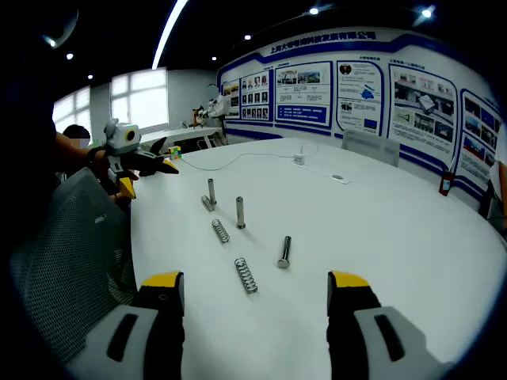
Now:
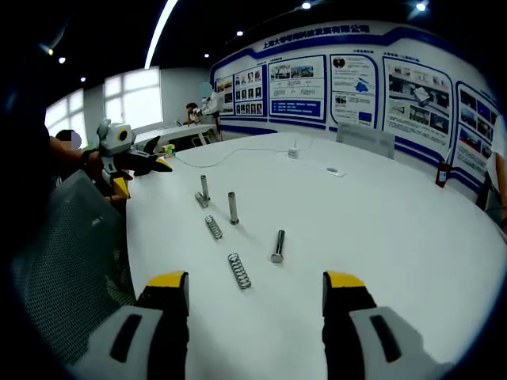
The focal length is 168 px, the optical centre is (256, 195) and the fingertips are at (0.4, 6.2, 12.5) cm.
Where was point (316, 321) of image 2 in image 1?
[319, 324]
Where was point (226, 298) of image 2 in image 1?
[232, 301]
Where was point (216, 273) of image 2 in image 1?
[222, 277]
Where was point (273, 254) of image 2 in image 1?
[280, 260]
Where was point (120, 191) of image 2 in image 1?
[125, 191]
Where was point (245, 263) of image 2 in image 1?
[251, 267]
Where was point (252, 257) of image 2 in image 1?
[258, 262]
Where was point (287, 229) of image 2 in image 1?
[293, 236]
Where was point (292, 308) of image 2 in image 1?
[297, 312]
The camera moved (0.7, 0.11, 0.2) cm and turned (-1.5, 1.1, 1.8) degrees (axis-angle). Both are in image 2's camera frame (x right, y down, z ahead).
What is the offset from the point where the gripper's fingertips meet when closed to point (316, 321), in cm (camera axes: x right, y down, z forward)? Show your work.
Match in image 1: (319, 324)
Lens distortion: too large to triangulate
Estimated depth ≈ 13.6 cm
Right of the camera ≈ 6.5 cm
Down from the camera ≈ 13.8 cm
From the fingertips = (right, down, depth) - fingertips = (6.5, 13.8, 13.6) - (0.4, 6.2, 12.5) = (6.1, 7.6, 1.1) cm
Between the fingers? no
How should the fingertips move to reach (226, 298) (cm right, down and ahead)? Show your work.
Match in image 1: (232, 301)
Lens distortion: too large to triangulate
Estimated depth ≈ 16.9 cm
Right of the camera ≈ -3.5 cm
Down from the camera ≈ 12.1 cm
From the fingertips = (right, down, depth) - fingertips = (-3.5, 12.1, 16.9) - (0.4, 6.2, 12.5) = (-3.9, 5.9, 4.4) cm
Between the fingers? no
